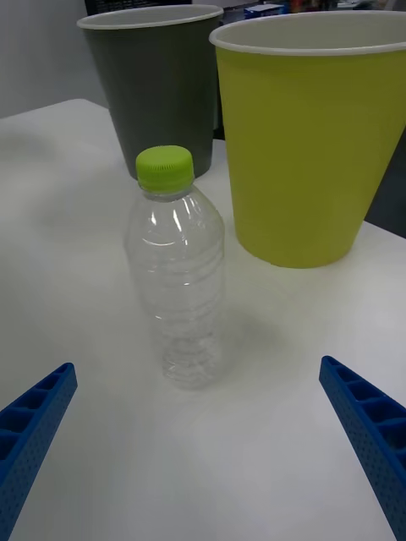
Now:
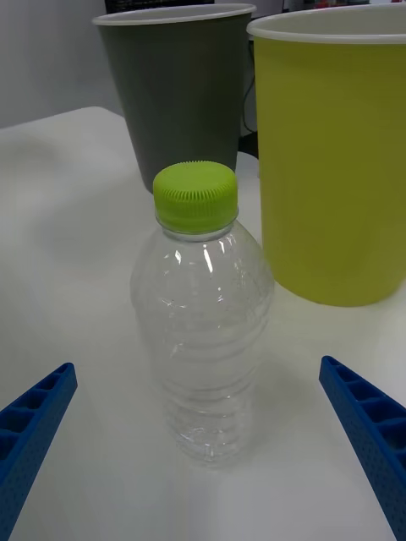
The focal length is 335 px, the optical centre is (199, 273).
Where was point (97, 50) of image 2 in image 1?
[77, 41]
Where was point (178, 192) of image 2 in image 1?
[152, 165]
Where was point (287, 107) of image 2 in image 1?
[242, 102]
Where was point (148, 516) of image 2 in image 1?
[142, 427]
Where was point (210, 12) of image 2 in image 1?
[184, 15]
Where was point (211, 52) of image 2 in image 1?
[184, 52]
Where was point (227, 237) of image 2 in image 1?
[188, 197]
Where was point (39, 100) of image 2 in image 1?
[21, 92]
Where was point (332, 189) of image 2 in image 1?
[282, 168]
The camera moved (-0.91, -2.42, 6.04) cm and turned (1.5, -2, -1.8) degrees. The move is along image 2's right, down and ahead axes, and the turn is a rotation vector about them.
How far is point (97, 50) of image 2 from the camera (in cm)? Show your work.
Match in image 1: (77, 41)
Lens distortion: too large to triangulate
Depth by eye ≈ 168.6 cm
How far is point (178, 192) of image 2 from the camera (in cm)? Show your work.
Match in image 1: (152, 165)
Lens distortion: small
Corrected for the turn = (152, 165) rotated by (-1.5, 2, 1.8) degrees = (167, 174)
Parallax in y = 174 − 192 = -18 px
Pixels from centre = 174 − 273 = -99 px
Depth = (focal length × move down − pixels from centre × move ahead) ÷ parallax = (335 × (-2.42) − (-99) × 6.04) ÷ (-18) = (-810.7 − (-597.96)) ÷ (-18) = -212.74 ÷ (-18) = 11.8 cm
